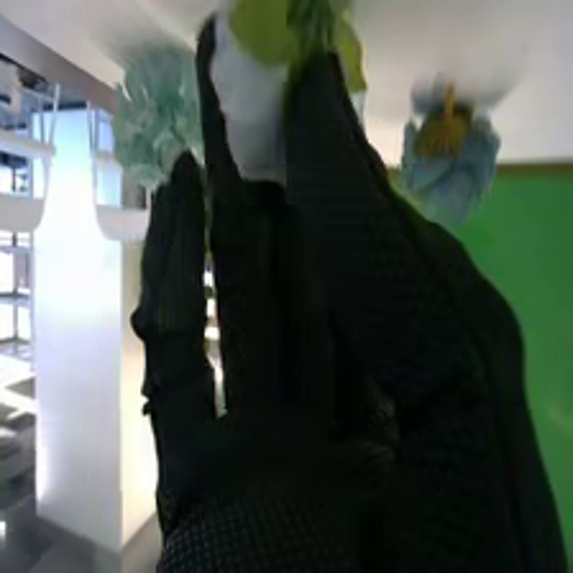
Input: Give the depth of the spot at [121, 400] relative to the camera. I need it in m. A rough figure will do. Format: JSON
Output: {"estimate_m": 2.60}
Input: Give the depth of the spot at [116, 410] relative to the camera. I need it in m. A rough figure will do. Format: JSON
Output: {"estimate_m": 2.60}
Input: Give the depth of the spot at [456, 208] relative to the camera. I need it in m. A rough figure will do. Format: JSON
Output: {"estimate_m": 0.14}
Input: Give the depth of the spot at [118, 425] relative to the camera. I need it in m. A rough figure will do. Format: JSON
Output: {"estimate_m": 2.61}
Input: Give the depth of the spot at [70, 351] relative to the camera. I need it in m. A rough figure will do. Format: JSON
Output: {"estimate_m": 2.68}
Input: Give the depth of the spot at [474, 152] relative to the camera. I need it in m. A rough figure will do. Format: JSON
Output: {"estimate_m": 0.14}
